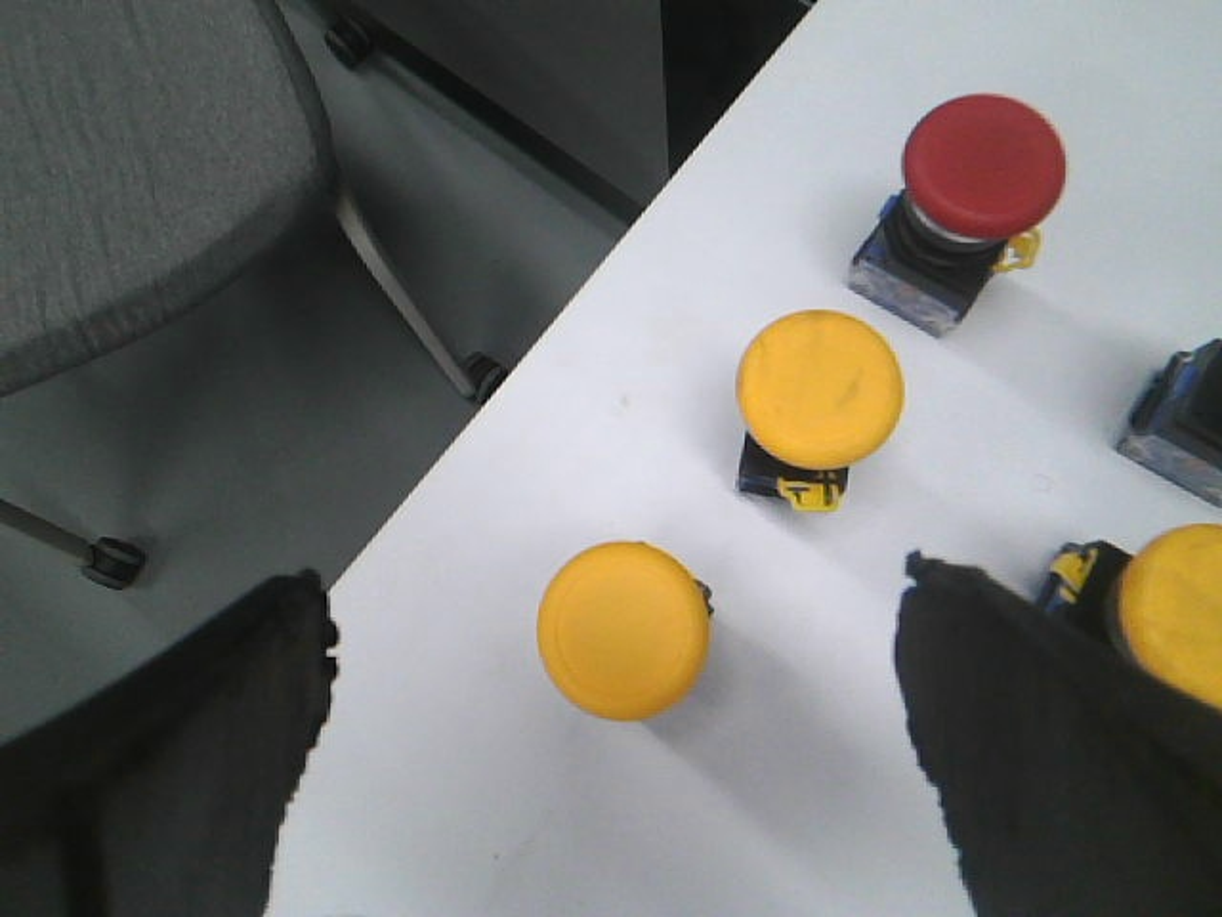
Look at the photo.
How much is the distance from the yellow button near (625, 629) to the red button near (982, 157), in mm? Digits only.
140
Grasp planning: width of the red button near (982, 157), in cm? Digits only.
3.7
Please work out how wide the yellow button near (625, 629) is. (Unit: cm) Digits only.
3.7
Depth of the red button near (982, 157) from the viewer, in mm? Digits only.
227
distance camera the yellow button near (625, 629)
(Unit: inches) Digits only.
8.0
